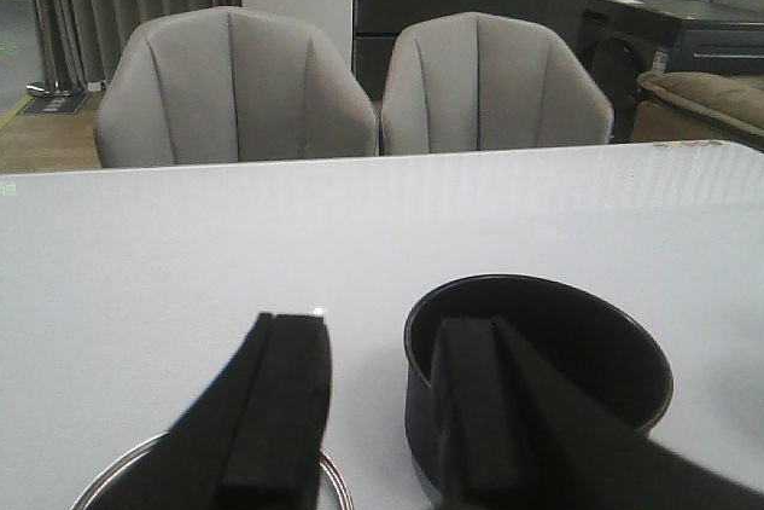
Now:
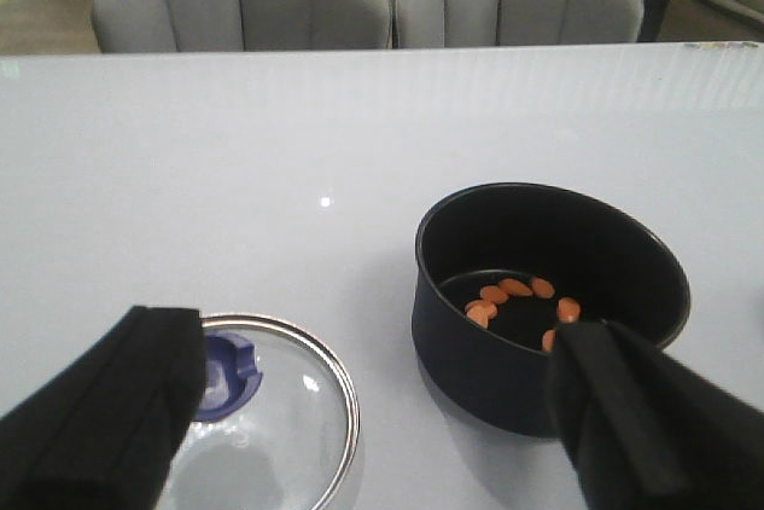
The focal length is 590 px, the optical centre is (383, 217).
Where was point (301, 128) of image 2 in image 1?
[292, 231]
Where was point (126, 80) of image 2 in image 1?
[125, 191]
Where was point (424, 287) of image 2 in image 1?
[413, 379]
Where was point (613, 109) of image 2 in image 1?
[591, 205]
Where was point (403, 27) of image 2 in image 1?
[389, 135]
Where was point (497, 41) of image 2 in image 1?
[478, 147]
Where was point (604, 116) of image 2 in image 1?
[582, 212]
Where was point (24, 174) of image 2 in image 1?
[22, 284]
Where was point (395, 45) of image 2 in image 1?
[382, 152]
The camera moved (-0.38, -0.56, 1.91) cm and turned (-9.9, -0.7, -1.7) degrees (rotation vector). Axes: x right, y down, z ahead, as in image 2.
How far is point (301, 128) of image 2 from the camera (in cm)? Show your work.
Same point in image 1: (292, 231)
Lens distortion: small
Corrected for the turn = (292, 231) rotated by (9.9, 0.7, 1.7) degrees = (300, 126)
Disparity in y = 126 - 128 = -2 px, too small to triangulate
Estimated depth ≈ 66.4 cm
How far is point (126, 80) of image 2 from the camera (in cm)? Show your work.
Same point in image 1: (125, 191)
Lens distortion: small
Corrected for the turn = (125, 191) rotated by (9.9, 0.7, 1.7) degrees = (130, 80)
Disparity in x = 130 - 126 = 4 px, too small to triangulate
Estimated depth ≈ 72.8 cm
